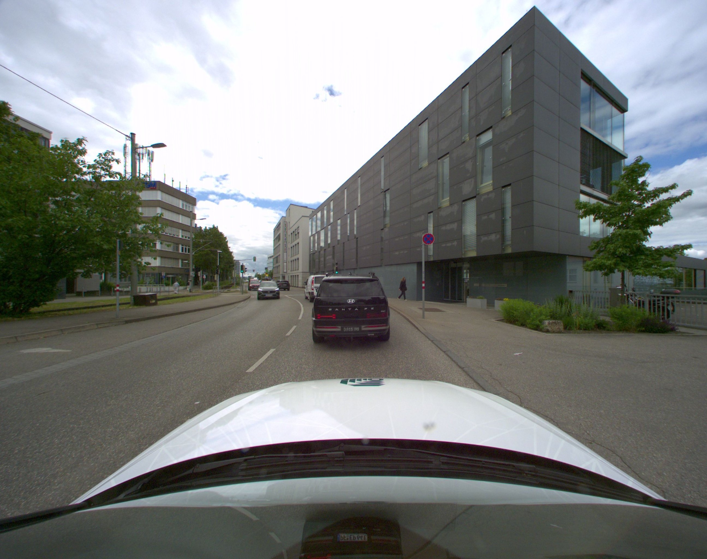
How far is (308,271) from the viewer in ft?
178

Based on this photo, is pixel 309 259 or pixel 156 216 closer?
pixel 156 216

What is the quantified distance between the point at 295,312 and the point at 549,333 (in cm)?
999

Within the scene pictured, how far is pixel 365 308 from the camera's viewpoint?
5704 millimetres

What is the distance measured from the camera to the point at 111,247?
32.1 feet

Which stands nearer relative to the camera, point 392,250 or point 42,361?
point 42,361

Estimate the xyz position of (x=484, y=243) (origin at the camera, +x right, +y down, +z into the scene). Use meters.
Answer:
(6.50, -1.75, 13.61)

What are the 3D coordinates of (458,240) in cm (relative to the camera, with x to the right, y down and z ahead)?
(571, -212, 1518)

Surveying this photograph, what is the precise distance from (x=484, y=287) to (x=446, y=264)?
149 inches

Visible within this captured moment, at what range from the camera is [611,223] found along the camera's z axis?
28.3 ft

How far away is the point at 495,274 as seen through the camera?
16508 millimetres

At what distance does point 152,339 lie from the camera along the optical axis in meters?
7.60

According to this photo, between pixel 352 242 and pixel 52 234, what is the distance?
23050 mm

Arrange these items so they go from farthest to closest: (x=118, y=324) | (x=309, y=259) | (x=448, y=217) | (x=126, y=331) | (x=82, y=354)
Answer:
(x=309, y=259) → (x=448, y=217) → (x=118, y=324) → (x=126, y=331) → (x=82, y=354)

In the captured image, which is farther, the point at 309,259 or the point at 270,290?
the point at 309,259

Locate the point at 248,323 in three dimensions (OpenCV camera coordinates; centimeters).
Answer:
(-410, 168, 990)

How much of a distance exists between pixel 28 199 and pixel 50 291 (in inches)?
141

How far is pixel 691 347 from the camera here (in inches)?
230

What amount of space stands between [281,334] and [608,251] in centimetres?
1074

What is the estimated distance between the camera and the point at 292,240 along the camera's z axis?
209 feet

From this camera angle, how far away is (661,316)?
9.67 m

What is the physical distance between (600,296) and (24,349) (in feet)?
62.9

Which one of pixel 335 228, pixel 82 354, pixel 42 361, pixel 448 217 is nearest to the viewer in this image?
pixel 42 361
